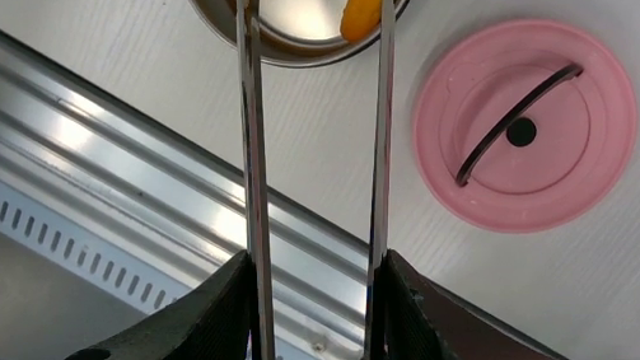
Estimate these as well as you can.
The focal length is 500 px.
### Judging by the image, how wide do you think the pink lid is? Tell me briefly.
Probably around 12.1 centimetres.

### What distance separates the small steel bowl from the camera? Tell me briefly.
It's about 29.0 centimetres away.

